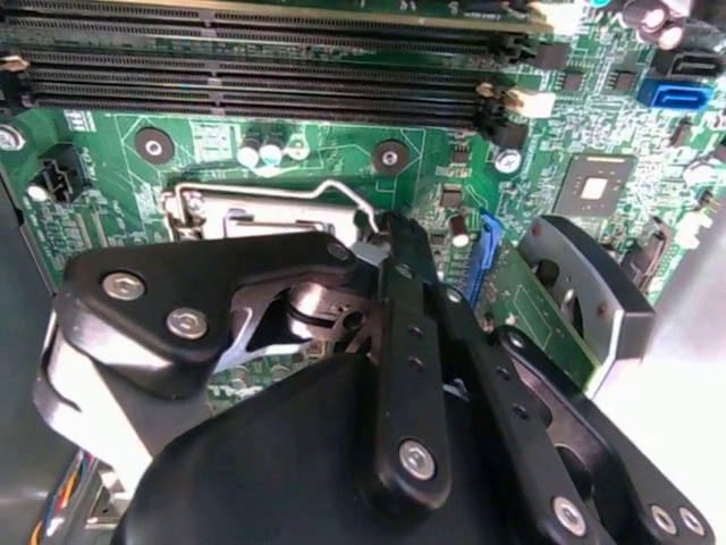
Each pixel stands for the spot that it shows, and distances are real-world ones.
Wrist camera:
Q: Calculate the distance from the spot at (480, 516) to the spot at (161, 271).
A: 0.066 meters
Q: Calculate the distance from the spot at (145, 164) to the spot at (719, 249).
A: 0.215 meters
Q: Calculate the distance from the spot at (546, 328) to the spot at (643, 89).
A: 0.080 meters
Q: Distance of the spot at (546, 328) from the lens?
A: 0.127 meters
Q: please estimate depth for the spot at (719, 249)
A: 0.174 meters
Q: From where this photo was taken, how far away is the spot at (25, 47)?
A: 0.121 meters
Q: How much extra distance from the camera does the spot at (643, 89) have compared with the spot at (480, 516)?
A: 0.068 meters
